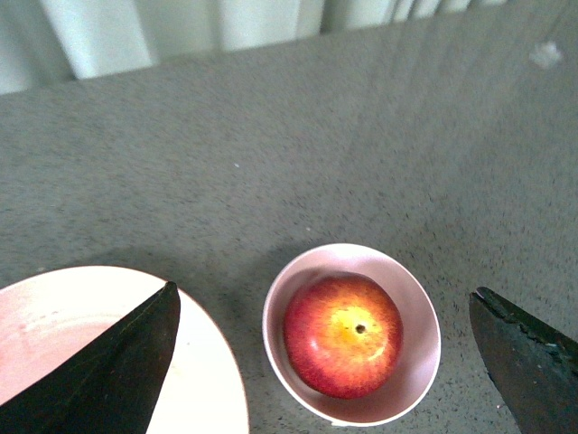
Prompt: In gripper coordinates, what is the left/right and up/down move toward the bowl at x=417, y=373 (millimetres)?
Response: right 73, down 128

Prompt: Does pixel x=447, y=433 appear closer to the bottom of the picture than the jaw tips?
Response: yes

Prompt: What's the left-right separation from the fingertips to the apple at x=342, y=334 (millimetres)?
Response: right 23

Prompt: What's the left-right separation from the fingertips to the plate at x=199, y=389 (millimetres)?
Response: left 69

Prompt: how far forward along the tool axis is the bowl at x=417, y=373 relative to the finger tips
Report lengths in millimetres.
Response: 72

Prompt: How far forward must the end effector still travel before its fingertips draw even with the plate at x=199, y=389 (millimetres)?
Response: 75

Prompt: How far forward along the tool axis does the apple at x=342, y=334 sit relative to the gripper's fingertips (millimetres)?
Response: 71

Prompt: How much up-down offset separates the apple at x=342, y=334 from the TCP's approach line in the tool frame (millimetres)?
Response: down 92

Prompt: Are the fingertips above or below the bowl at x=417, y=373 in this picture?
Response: above

